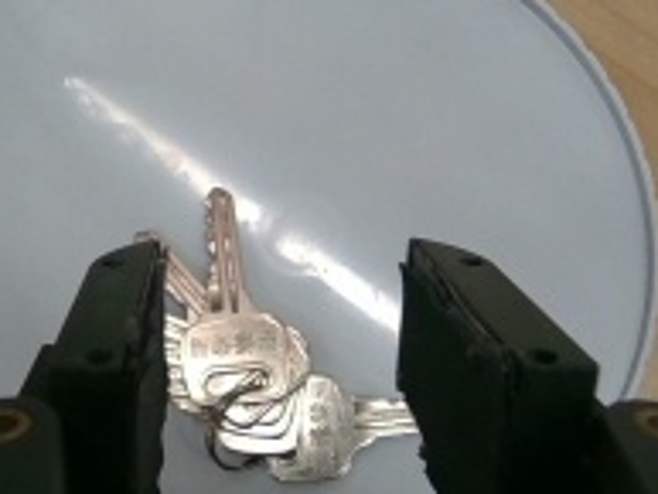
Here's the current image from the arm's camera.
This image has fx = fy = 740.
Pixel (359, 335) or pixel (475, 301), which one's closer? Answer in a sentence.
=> That would be pixel (475, 301).
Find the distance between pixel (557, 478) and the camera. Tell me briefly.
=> About 7.9 cm.
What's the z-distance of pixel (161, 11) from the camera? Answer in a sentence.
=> Pixel (161, 11) sits about 18.7 cm away.
